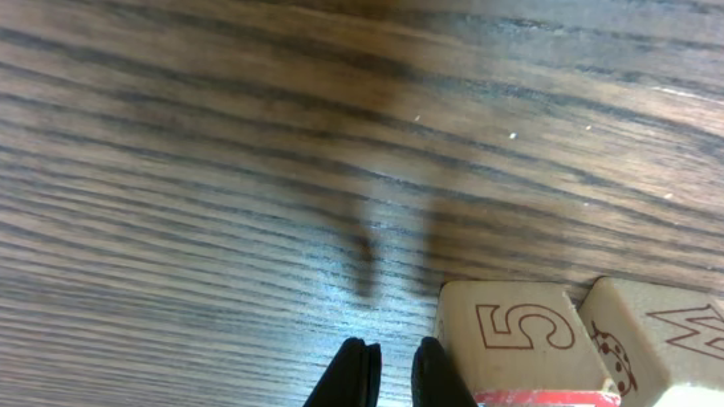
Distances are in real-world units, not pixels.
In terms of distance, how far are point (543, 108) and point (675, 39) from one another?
2.5 centimetres

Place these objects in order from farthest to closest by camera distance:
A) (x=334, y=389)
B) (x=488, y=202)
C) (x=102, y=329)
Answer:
(x=102, y=329) > (x=488, y=202) > (x=334, y=389)

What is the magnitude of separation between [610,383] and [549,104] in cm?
5.3

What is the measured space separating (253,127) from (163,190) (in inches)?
1.00

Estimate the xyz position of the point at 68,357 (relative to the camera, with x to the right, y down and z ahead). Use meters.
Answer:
(-0.082, 0.043, 0.122)

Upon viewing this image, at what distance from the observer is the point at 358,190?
9.1cm

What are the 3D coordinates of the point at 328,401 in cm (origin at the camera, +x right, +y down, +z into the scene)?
(-0.5, 3.0, 6.6)

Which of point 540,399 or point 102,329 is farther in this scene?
point 102,329

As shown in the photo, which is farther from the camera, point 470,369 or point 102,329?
point 102,329

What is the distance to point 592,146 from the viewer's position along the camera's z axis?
8.4 centimetres

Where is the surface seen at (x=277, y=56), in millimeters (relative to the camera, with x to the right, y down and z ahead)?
(-15, -26, 78)

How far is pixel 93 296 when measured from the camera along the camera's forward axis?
0.110 metres

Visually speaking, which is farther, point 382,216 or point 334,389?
point 382,216

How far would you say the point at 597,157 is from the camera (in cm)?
8.5

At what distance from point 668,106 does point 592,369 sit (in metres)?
0.052

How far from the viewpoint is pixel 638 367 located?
3.20 inches

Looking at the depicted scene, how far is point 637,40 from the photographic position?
0.074 meters

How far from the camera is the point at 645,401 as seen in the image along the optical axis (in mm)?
78

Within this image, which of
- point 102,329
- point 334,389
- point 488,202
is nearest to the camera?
point 334,389

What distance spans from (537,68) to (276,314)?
0.271 ft

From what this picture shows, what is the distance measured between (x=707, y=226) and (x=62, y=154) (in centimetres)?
13.9

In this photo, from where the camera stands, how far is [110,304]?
111 millimetres

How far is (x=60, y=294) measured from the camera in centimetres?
11.0
